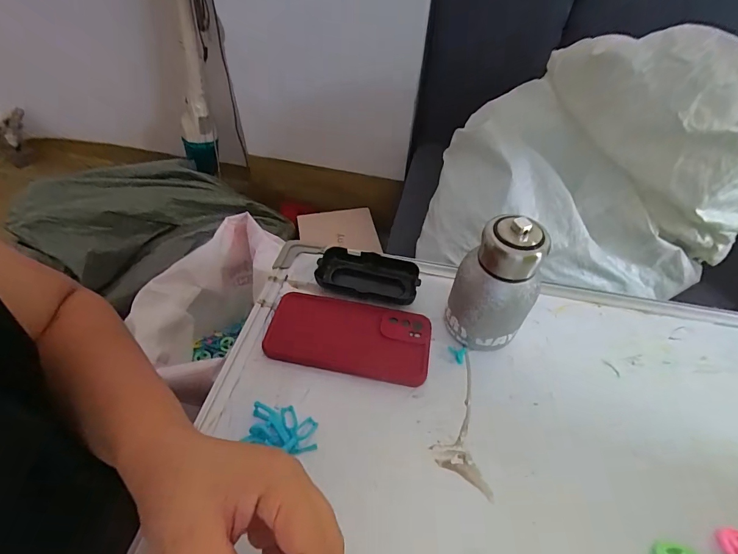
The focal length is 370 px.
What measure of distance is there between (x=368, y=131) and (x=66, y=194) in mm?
814

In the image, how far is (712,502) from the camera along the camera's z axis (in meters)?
0.293

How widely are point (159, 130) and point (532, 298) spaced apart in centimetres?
130.6

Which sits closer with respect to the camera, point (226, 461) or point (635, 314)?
point (226, 461)

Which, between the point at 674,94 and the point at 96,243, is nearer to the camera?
the point at 674,94

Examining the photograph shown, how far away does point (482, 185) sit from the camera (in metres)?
0.613

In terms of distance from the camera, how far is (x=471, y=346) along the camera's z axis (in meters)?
0.373

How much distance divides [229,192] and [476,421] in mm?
1012

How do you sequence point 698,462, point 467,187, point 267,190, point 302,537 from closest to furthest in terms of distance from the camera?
point 302,537 < point 698,462 < point 467,187 < point 267,190

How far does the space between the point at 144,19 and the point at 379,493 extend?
3.987 feet

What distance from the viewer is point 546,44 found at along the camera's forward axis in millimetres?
921

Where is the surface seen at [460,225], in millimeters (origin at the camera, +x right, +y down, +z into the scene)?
(150, -84, 608)

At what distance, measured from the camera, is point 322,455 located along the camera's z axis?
30.5 centimetres

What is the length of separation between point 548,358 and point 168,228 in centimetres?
102.0

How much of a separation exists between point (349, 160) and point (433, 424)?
0.940m

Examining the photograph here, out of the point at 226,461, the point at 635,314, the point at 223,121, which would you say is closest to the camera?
the point at 226,461

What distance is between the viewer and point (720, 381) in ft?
1.192

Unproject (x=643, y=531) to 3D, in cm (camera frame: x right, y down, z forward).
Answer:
(20.9, 19.4, 28.3)

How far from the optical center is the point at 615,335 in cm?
39.4

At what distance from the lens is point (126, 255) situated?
39.59 inches

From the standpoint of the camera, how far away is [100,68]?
1107mm

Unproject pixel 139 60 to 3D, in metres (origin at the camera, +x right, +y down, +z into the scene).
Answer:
(-0.646, -0.610, 1.045)

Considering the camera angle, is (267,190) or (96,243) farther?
(267,190)
